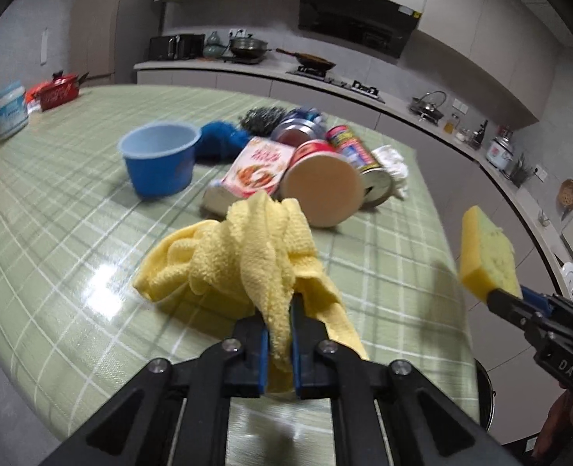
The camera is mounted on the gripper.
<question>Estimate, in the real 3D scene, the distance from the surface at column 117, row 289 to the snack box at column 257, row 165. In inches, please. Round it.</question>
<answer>~6 inches</answer>
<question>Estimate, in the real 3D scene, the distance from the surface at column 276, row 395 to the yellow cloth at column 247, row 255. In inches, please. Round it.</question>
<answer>~3 inches</answer>
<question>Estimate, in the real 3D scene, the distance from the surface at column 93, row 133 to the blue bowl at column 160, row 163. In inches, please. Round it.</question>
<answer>~11 inches</answer>
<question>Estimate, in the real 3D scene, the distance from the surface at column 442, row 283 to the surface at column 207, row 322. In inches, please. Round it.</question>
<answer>~9 inches</answer>
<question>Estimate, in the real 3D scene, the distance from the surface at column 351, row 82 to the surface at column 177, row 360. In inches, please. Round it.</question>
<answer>~83 inches</answer>
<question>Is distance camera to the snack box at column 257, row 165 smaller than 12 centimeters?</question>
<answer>no</answer>
